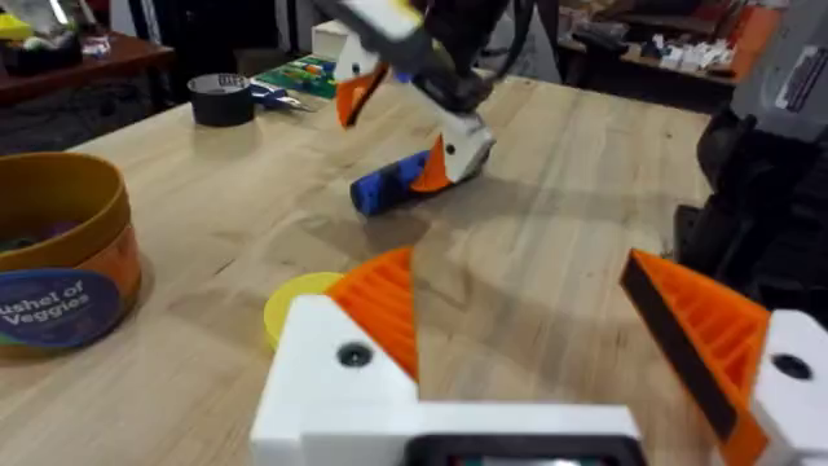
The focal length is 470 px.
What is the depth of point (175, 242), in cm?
44.8
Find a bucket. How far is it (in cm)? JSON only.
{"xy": [70, 264], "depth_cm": 29.9}
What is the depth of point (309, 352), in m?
0.129
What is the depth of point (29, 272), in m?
0.283
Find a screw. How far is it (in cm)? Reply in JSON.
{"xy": [792, 366], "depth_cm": 14.9}
